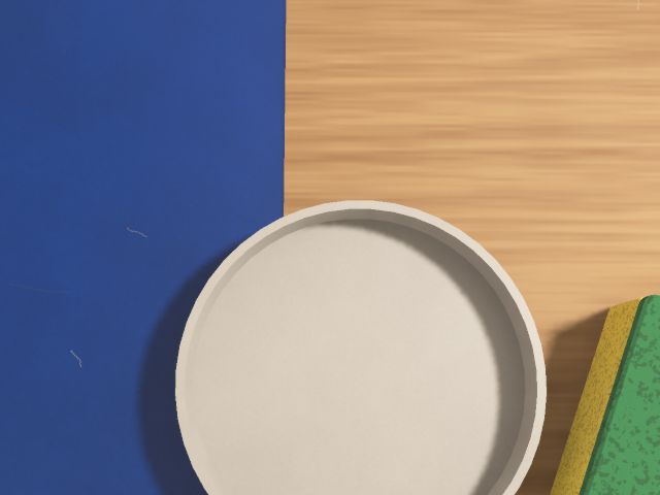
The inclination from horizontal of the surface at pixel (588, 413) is 90°.
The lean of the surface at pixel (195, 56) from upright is 90°.
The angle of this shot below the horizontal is 81°.
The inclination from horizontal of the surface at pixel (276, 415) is 0°.
